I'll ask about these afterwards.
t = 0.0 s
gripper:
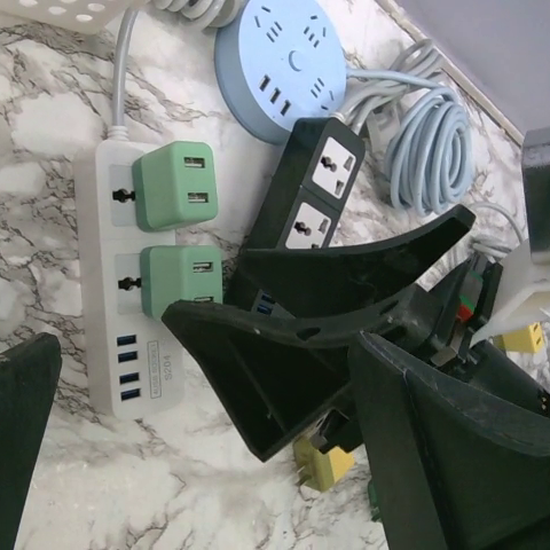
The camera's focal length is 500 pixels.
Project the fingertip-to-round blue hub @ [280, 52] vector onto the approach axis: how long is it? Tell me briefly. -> Around 272 mm to go.
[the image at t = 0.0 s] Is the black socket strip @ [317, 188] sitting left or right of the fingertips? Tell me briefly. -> right
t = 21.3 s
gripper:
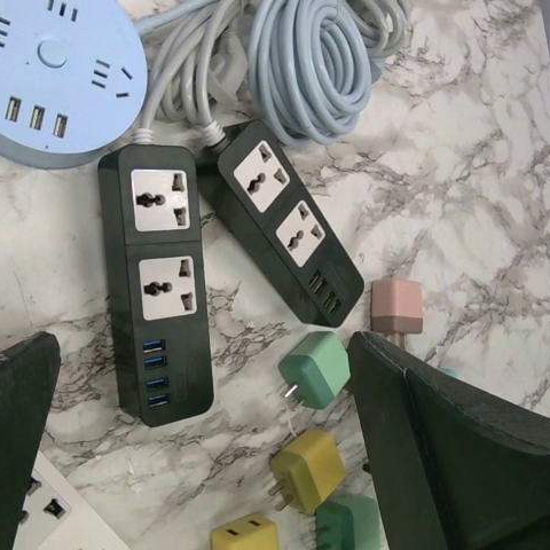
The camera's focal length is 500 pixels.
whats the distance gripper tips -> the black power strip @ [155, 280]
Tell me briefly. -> Around 136 mm, I'd say.
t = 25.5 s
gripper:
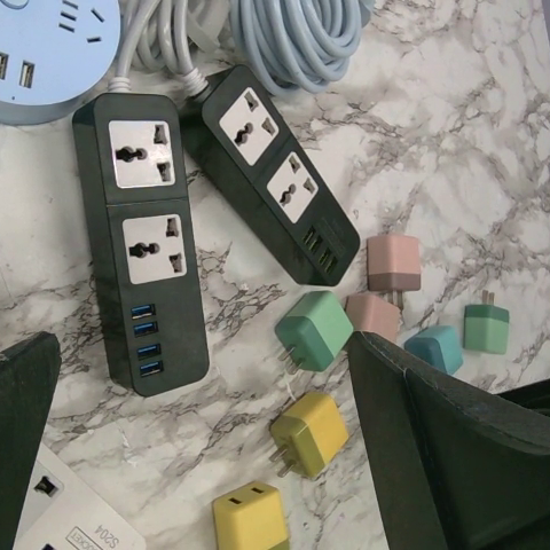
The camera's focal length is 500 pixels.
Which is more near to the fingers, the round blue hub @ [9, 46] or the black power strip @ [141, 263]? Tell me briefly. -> The black power strip is the nearer one.
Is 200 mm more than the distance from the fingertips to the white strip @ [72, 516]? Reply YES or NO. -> YES
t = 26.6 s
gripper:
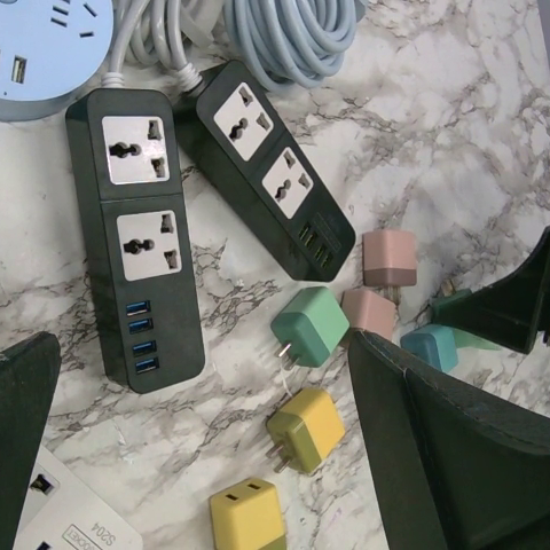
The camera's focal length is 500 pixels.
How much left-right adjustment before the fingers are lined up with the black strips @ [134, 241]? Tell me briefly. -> That's 43 mm left.
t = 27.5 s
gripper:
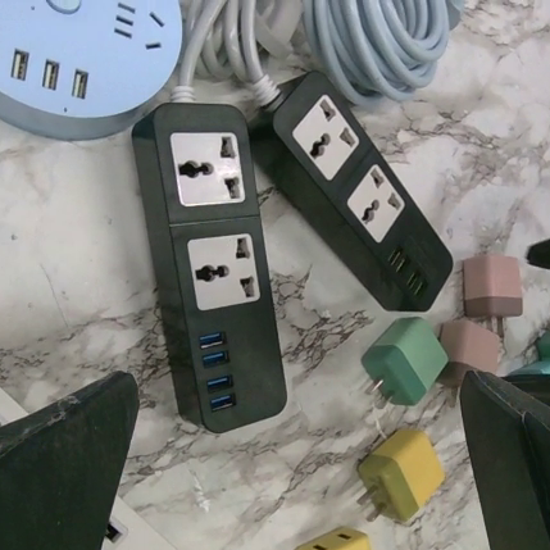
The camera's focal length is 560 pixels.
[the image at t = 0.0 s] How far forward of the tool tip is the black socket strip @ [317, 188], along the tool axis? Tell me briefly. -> Roughly 193 mm ahead of the tips.
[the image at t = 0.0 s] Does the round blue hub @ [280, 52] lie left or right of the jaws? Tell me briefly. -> Confirmed: right.
